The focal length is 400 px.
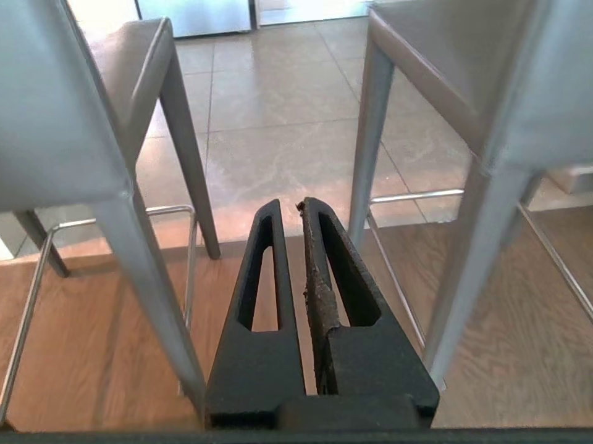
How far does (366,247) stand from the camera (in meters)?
1.03

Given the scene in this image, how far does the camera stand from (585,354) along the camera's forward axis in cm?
80.4

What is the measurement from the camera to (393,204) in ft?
3.75

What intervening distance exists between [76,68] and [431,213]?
994 mm

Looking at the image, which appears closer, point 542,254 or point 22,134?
point 22,134

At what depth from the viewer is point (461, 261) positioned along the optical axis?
433 mm

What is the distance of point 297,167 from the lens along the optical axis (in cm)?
128.7

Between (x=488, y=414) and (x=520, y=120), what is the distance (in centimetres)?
59.6

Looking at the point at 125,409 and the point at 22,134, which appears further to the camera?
the point at 125,409

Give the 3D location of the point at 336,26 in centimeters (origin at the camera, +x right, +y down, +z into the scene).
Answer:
(22.3, -111.8, 229.7)

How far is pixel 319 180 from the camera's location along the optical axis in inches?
48.33

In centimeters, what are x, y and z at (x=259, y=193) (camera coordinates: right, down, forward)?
(-11.5, -8.3, 118.7)

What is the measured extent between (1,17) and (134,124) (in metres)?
0.15

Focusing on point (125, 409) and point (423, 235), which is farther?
point (423, 235)

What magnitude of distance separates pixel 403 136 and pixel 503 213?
41.67 inches

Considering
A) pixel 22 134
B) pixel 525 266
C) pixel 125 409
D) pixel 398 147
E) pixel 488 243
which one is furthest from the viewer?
pixel 398 147

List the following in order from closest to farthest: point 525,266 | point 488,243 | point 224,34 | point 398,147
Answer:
point 488,243 < point 525,266 < point 398,147 < point 224,34

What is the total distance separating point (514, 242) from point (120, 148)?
39.35 inches

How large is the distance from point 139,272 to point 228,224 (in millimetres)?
690

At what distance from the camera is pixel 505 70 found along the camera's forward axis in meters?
0.32

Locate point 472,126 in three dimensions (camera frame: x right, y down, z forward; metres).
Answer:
(0.157, -0.086, 0.371)

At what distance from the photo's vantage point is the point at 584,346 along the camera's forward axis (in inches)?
32.09

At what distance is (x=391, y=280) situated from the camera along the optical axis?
0.94m
